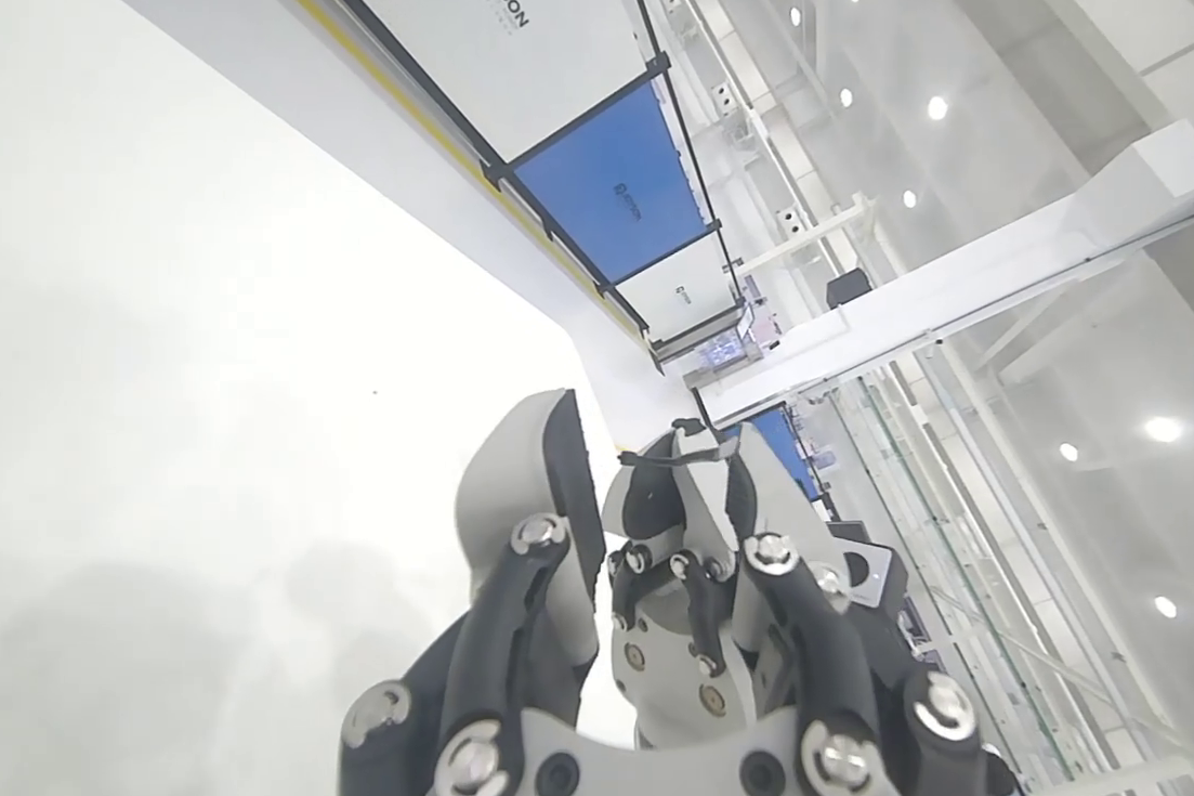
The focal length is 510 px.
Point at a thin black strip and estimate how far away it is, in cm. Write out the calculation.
Position in the image: (657, 66)
Edges: (514, 169), (668, 59)
Apparent size = sqrt((668 - 514)**2 + (169 - 59)**2) = 189 px
Actual size ~ 101.9 cm
Depth = focal length * actual size / apparent size = 510 * 101.9 / 189 = 275.0 cm
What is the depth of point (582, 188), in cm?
321.1
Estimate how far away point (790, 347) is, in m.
6.418
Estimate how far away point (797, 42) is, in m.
6.771
